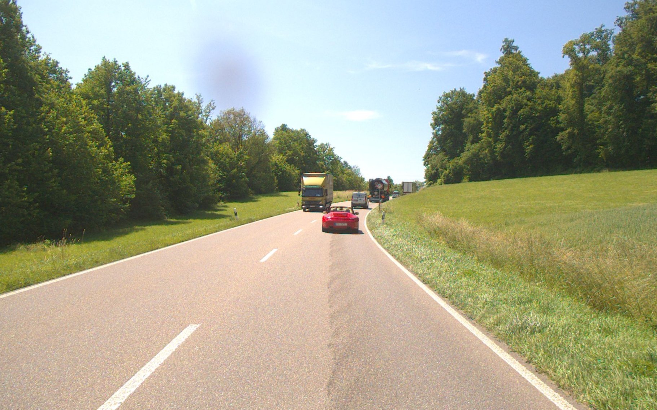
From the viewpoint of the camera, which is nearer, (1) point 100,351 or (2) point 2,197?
(1) point 100,351

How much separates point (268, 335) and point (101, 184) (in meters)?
48.9

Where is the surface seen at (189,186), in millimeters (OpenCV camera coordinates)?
(-16038, -2090, 67633)

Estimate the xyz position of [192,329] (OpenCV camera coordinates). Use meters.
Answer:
(-1.65, 1.45, 7.14)

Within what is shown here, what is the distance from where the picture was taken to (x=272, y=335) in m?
6.87

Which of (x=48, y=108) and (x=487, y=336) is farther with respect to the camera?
(x=48, y=108)

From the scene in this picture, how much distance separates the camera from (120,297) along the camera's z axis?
9452mm

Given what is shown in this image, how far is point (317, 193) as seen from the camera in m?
60.2

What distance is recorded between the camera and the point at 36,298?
9459 mm

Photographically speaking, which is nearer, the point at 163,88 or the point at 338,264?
the point at 338,264

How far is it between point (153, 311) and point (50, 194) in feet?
127

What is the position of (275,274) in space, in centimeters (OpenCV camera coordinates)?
(-114, 142, 1256)

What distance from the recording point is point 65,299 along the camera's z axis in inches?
364

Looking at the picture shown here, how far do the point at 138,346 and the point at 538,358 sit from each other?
415 cm

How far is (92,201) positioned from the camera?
50.0 metres

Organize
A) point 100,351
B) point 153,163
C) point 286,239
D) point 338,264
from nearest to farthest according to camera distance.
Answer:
point 100,351, point 338,264, point 286,239, point 153,163

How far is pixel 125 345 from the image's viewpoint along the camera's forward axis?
6317 mm

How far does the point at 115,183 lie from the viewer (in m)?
51.7

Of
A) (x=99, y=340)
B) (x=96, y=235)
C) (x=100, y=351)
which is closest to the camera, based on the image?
(x=100, y=351)

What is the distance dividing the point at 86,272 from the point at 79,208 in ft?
131

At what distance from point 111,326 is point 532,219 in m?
35.2

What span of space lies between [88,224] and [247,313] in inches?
1773

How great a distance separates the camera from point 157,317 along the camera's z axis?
25.6 ft
